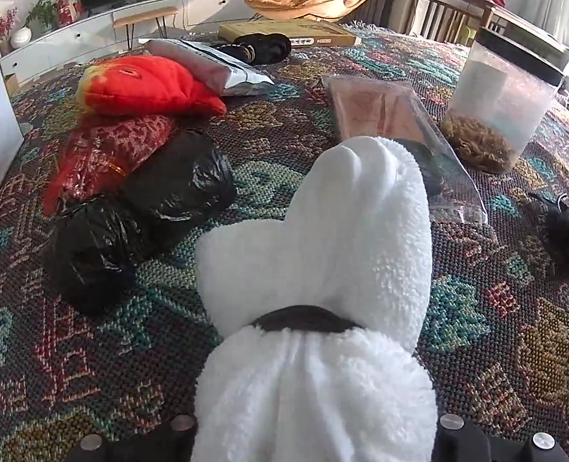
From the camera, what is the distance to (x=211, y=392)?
0.073 m

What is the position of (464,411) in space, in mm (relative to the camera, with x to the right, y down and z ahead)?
(81, 80, 111)

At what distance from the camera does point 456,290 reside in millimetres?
157

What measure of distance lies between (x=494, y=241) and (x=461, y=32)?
2.325 metres

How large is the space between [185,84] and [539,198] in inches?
12.44

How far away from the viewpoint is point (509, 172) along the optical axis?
0.250 m

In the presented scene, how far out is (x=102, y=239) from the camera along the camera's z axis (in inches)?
4.99

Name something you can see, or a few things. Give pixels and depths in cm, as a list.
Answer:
- grey mailer (207,63): 23.4 cm
- red patterned bag (108,157): 16.2 cm
- pink packet (379,105): 26.6 cm
- patterned blanket (519,364): 12.6 cm
- red fish plush (145,86): 16.5 cm

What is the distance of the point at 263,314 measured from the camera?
0.094m

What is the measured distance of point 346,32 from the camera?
44.0 centimetres

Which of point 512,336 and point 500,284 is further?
point 500,284

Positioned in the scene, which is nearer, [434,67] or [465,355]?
[465,355]

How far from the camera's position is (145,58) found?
0.192 m

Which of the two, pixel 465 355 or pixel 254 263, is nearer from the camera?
pixel 254 263

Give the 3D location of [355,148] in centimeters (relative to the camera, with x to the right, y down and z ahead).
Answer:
(2.5, -3.0, 11.2)

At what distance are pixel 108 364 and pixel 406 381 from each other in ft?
0.412

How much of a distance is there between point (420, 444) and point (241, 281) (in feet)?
0.234

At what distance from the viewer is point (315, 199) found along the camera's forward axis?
0.108 metres
